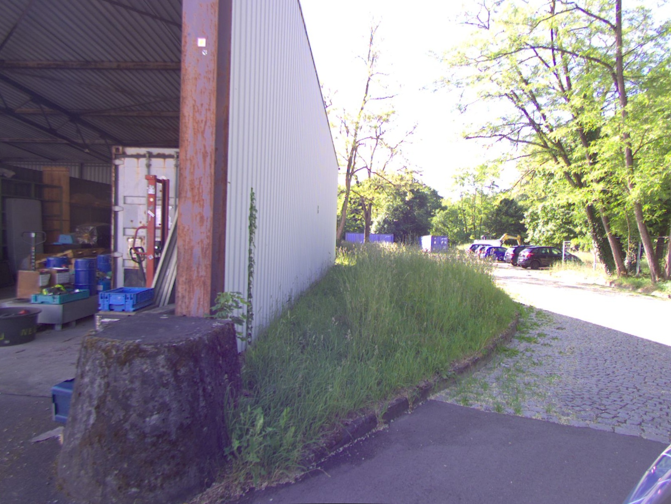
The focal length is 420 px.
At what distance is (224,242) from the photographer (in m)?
3.79

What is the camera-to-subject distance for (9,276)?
9392 mm

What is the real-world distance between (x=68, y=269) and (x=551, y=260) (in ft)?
99.3

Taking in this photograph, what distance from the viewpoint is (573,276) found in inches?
859

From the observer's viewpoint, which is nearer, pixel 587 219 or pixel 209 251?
pixel 209 251

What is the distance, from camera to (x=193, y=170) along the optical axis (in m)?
3.45

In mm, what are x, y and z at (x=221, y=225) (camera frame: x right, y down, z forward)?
(-1030, -228, 3781)

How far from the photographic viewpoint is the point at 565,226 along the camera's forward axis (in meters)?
50.2

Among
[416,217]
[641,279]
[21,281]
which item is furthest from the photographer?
[416,217]

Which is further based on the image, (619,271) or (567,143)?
(567,143)

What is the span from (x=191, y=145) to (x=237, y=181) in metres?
0.78

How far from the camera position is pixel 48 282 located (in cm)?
599

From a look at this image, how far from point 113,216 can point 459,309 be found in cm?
559

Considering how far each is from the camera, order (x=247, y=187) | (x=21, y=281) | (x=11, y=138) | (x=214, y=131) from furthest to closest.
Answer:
1. (x=11, y=138)
2. (x=21, y=281)
3. (x=247, y=187)
4. (x=214, y=131)

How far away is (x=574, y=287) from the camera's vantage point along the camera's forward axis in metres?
15.6

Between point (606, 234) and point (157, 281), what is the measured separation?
2157 cm

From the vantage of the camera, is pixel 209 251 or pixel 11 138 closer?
pixel 209 251

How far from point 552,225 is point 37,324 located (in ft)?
173

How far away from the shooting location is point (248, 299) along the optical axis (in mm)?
4651

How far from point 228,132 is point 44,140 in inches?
616

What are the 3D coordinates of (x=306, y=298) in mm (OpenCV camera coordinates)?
(-475, 745, 6906)

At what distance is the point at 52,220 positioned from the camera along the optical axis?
40.6 feet

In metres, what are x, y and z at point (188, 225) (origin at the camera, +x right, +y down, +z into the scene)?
(-1.22, -0.21, 3.47)
